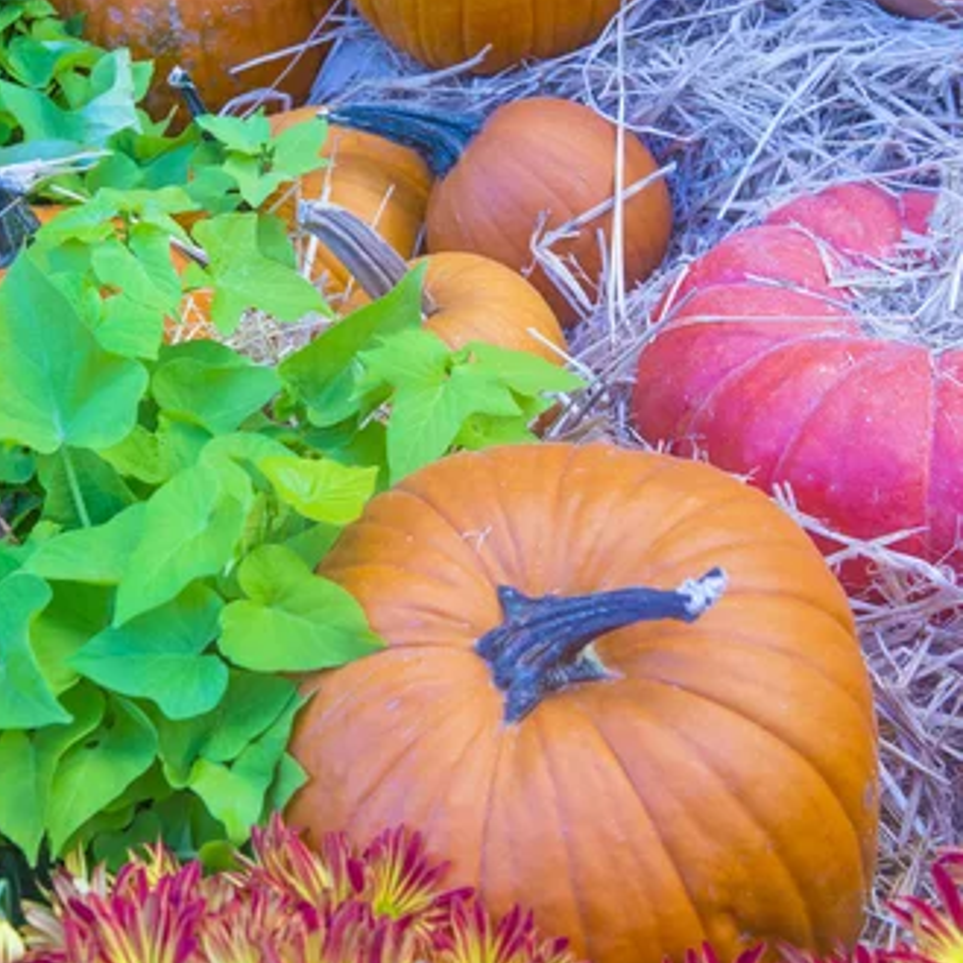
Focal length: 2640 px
the large orange pumpkin at (607, 703) width (cm):
29
width of the pumpkin stem at (569, 633) in scene (cm):
4
